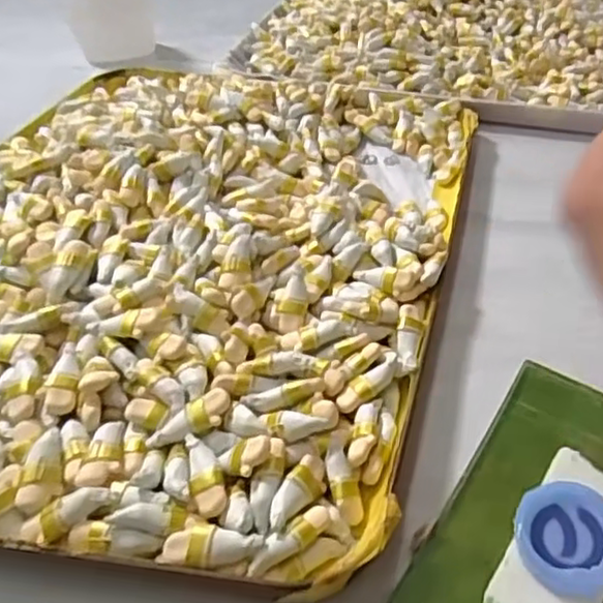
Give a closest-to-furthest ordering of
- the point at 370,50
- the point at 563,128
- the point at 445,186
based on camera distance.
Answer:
the point at 445,186, the point at 563,128, the point at 370,50

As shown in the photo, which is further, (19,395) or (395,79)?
(395,79)

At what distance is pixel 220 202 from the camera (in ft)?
0.923

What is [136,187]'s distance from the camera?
0.268 metres

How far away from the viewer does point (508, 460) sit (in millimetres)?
194

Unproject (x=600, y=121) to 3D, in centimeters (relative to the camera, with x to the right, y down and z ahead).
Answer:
(15.2, -9.2, 31.5)

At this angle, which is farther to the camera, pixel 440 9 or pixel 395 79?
pixel 440 9

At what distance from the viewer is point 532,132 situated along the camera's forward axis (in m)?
0.326

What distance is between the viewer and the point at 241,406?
19.8 cm

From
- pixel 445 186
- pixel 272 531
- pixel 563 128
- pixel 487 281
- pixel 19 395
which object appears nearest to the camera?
pixel 272 531

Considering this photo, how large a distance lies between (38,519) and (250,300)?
0.077m

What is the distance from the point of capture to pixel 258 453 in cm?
18.4

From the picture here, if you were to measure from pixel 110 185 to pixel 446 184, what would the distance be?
5.34 inches

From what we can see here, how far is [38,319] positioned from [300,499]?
0.333 ft

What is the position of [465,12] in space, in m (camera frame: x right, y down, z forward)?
(0.102, -0.182, 0.393)

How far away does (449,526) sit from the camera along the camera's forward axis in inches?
7.22

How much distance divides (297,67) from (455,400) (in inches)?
8.85

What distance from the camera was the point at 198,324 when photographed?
8.70 inches

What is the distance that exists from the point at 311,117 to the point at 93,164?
9.7 cm

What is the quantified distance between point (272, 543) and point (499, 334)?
4.06 inches

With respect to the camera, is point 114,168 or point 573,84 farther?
point 573,84

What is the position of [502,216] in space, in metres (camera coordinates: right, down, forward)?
(0.086, -0.037, 0.276)

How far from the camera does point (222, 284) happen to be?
0.227 m
